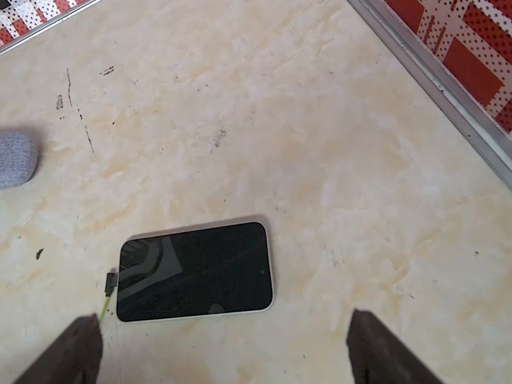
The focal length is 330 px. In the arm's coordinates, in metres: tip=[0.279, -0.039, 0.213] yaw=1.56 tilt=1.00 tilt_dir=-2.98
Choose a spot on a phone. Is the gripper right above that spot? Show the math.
Phone: pixel (192, 271)
Going straight down, the gripper lands at: (287, 353)
Gap right in the picture ≈ -0.080 m
Gap up in the picture ≈ 0.060 m
Picture right, in the arm's axes = (cos(yaw), sin(yaw)) = (cos(1.56), sin(1.56)) = (0.011, 1.000)
Picture up, in the arm's axes = (-sin(yaw), cos(yaw)) = (-1.000, 0.011)
Move = gap right * picture right + gap up * picture up = -0.080 * (0.011, 1.000) + 0.060 * (-1.000, 0.011) = (-0.061, -0.079) m
Goal = tip + move = (0.279, -0.039) + (-0.061, -0.079) = (0.218, -0.118) m
Length of the move = sqrt((-0.061)^2 + (-0.079)^2) = 0.100 m
Lined up (within 0.02 m)? 0.100 >= 0.02, so no
